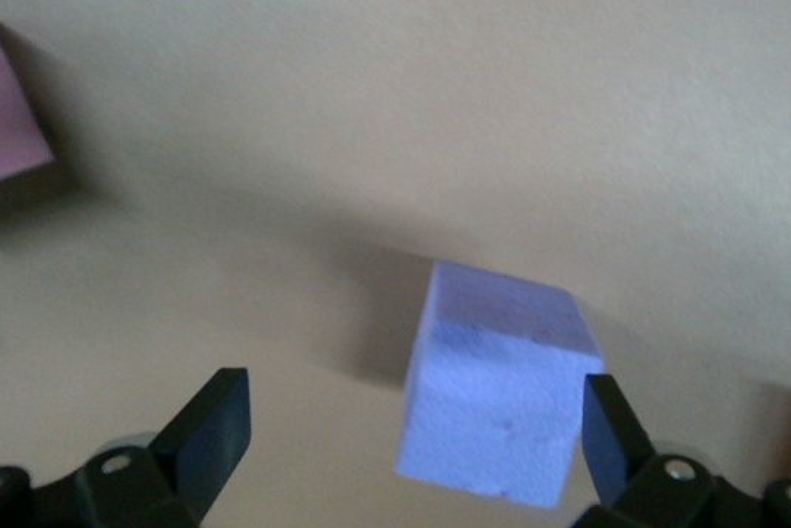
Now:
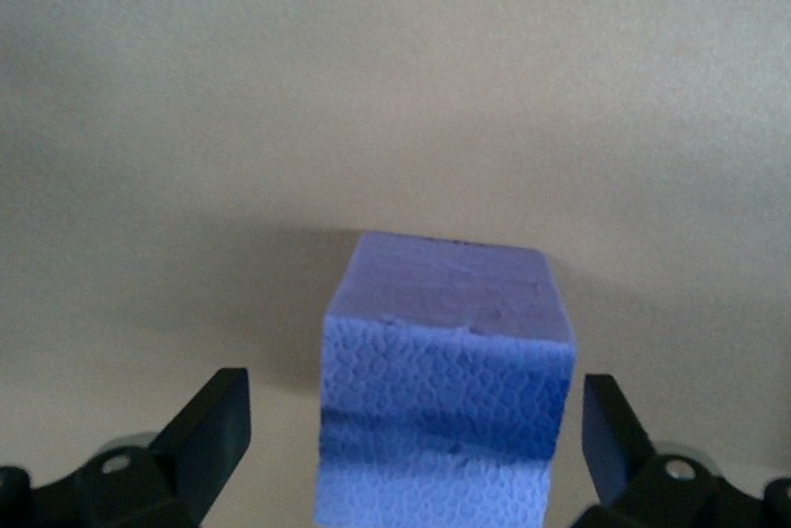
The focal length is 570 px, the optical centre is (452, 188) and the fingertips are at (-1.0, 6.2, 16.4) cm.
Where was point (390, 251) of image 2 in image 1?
[461, 277]
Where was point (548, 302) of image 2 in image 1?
[580, 328]
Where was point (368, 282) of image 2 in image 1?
[451, 297]
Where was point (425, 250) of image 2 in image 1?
[486, 279]
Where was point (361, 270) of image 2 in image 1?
[443, 288]
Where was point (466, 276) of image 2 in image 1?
[519, 302]
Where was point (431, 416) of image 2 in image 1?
[496, 398]
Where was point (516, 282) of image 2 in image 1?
[554, 311]
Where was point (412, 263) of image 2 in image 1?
[478, 288]
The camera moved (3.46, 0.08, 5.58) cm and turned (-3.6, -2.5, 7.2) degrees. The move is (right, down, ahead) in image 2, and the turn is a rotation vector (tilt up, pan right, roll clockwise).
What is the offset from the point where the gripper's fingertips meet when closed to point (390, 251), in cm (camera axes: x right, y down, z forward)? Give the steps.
In image 1: (461, 277)
Lens distortion: small
Without the rotation = (461, 277) rotated by (3.6, 2.5, -7.2) degrees = (494, 237)
Shift in x = 494 - 390 = 104 px
Pixels from centre = 494 - 452 = 42 px
Depth = (focal length × move right - pixels from centre × move ahead) / shift = (570 × 3.46 - 42 × 5.58) / 104 = (1972.2 - 234.36) / 104 = 1737.84 / 104 = 16.7 cm
Right of the camera = (x - centre x) × depth / focal length = (390 - 452) × 16.7 / 570 = -1.8 cm
Down from the camera = (y - centre y) × depth / focal length = (251 - 188) × 16.7 / 570 = 1.8 cm
From the fingertips = (right, down, depth) - fingertips = (-1.8, 1.8, 16.7) - (-1.0, 6.2, 16.4) = (-0.8, -4.4, 0.3) cm
Would the fingertips close on that exact spot? no
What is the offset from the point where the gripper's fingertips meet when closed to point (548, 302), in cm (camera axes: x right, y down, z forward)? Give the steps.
In image 1: (580, 328)
Lens distortion: small
Without the rotation = (580, 328) rotated by (3.6, 2.5, -7.2) degrees = (619, 273)
Shift in x = 619 - 548 = 71 px
Pixels from centre = 619 - 452 = 167 px
Depth = (focal length × move right - pixels from centre × move ahead) / shift = (570 × 3.46 - 167 × 5.58) / 71 = (1972.2 - 931.86) / 71 = 1040.34 / 71 = 14.7 cm
Right of the camera = (x - centre x) × depth / focal length = (548 - 452) × 14.7 / 570 = 2.5 cm
Down from the camera = (y - centre y) × depth / focal length = (302 - 188) × 14.7 / 570 = 2.9 cm
From the fingertips = (right, down, depth) - fingertips = (2.5, 2.9, 14.7) - (-1.0, 6.2, 16.4) = (3.5, -3.3, -1.7) cm
Would the fingertips close on that exact spot? no
